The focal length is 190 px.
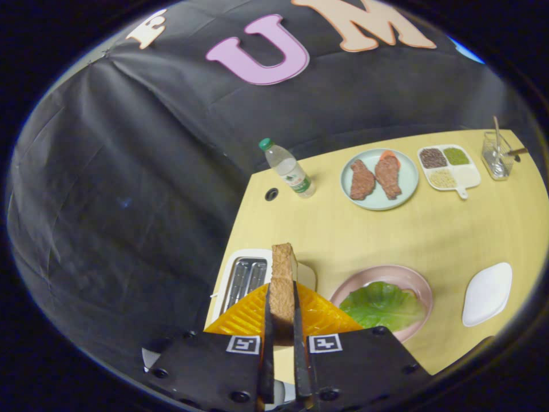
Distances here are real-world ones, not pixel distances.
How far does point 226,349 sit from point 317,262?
0.381m

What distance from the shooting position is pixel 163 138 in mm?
632

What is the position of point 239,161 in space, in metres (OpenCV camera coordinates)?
(-0.162, -0.233, 0.830)

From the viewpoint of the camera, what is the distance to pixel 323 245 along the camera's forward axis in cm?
42.5

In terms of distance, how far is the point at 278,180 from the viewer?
696 mm

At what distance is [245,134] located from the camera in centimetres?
73.7

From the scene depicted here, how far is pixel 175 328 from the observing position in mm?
591

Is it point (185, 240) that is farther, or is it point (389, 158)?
point (185, 240)

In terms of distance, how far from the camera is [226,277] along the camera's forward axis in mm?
313

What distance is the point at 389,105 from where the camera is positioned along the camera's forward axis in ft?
1.514

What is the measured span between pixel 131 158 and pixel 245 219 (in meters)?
0.536

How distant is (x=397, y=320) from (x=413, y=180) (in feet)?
1.179

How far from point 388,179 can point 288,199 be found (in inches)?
12.26

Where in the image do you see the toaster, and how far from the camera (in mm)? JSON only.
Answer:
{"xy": [243, 280], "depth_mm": 293}

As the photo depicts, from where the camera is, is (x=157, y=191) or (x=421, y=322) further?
(x=157, y=191)

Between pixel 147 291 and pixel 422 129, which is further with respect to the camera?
pixel 147 291

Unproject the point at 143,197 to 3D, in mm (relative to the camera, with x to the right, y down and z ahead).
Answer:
(-503, -42, 596)

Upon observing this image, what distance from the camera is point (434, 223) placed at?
0.290 metres
